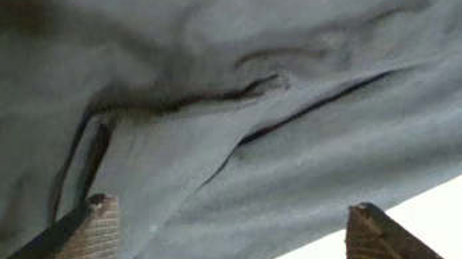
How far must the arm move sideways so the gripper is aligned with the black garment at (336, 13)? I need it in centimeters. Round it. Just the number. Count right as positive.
5
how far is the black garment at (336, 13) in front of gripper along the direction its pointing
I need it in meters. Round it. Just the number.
0.15
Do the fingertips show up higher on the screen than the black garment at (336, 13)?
no
